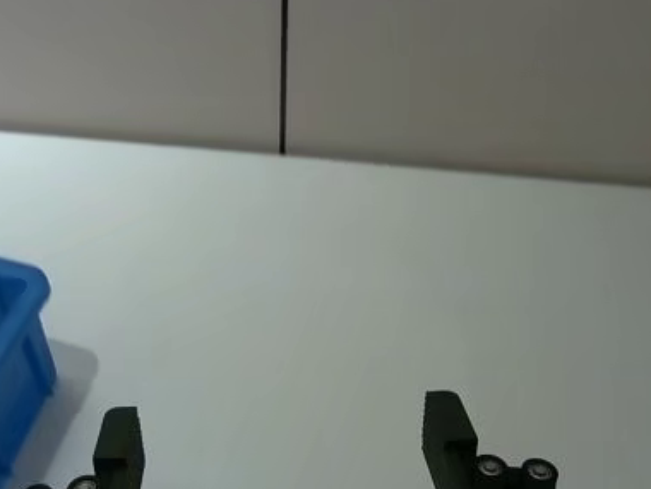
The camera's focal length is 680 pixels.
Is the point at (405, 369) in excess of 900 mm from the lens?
No
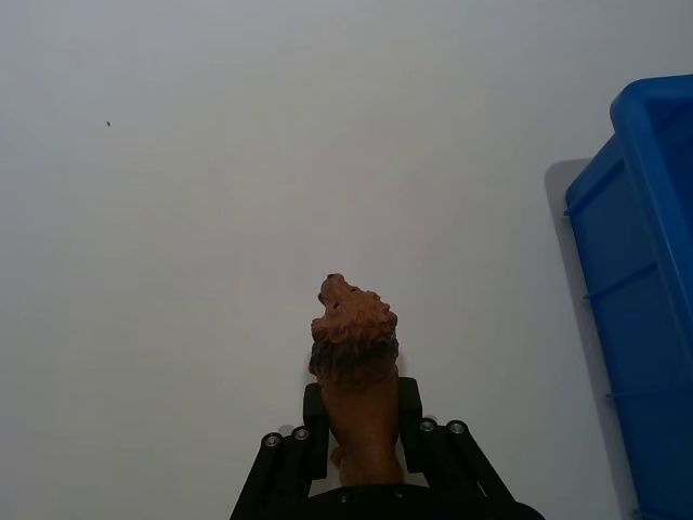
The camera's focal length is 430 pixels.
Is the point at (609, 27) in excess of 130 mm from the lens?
Yes
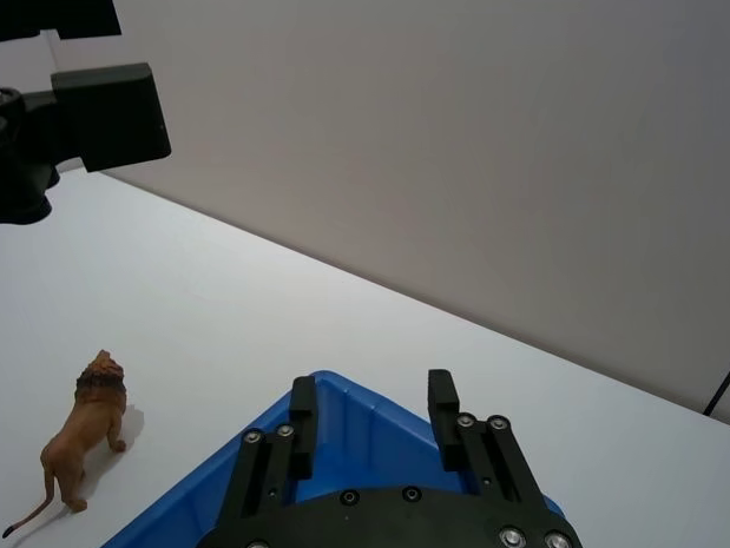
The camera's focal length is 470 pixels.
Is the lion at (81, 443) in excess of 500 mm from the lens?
No
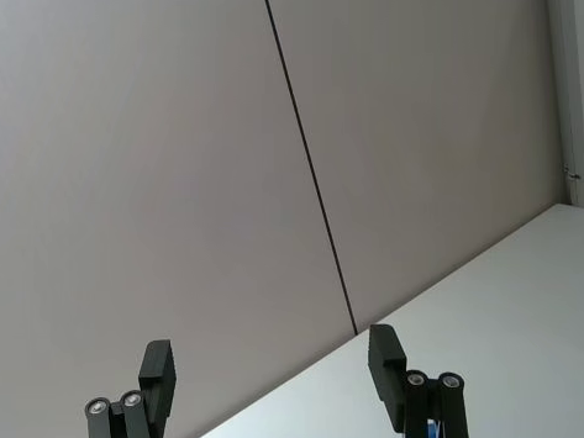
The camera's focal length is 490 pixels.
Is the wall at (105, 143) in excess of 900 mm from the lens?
No
